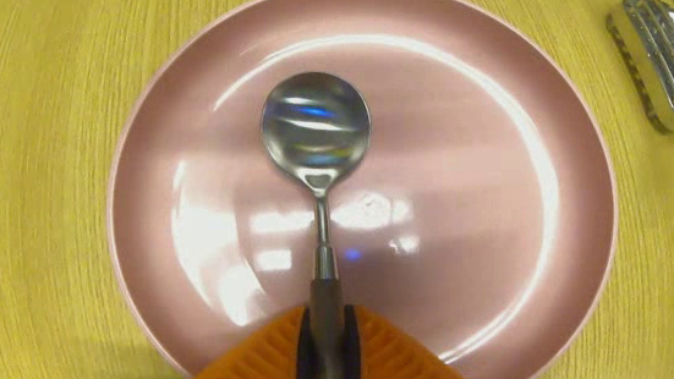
The depth of the spoon at (316, 128) is 14.8 centimetres.
The depth of the round wooden table at (31, 188) is 15.7 centimetres.
The depth of the surface at (385, 3) is 15.9 centimetres.
